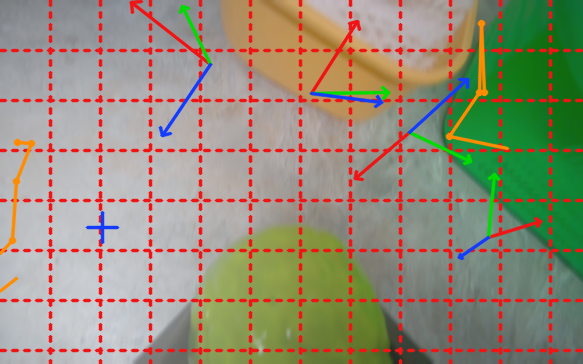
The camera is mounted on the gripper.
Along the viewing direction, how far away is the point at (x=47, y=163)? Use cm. 11.6 centimeters.
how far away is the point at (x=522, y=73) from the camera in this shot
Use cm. 12.7 centimeters.
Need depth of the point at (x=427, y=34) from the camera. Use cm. 12.2 centimeters.
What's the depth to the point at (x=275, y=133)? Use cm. 15.5 centimeters.
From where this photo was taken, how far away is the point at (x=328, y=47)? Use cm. 10.7 centimeters.
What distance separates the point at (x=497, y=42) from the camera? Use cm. 17.3 centimeters.
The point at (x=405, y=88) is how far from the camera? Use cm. 11.8 centimeters.
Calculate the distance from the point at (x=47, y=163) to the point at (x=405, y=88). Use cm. 20.9 centimeters.
